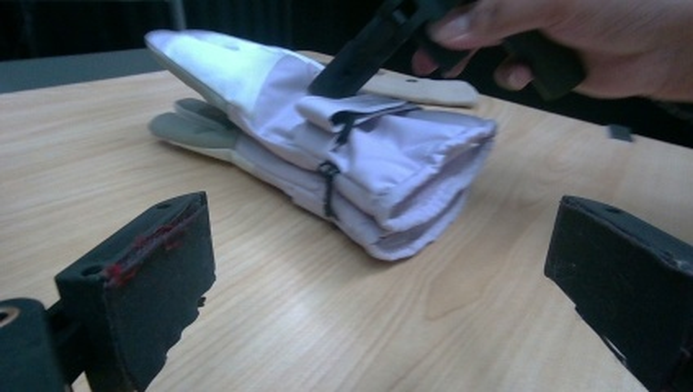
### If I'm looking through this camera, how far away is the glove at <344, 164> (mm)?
approx. 179 mm

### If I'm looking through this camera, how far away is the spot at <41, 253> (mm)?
approx. 179 mm

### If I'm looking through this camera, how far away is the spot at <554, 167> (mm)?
approx. 301 mm

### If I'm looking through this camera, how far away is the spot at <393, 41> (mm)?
approx. 182 mm

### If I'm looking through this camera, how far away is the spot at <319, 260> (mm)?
approx. 188 mm

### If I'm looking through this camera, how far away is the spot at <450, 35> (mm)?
approx. 179 mm

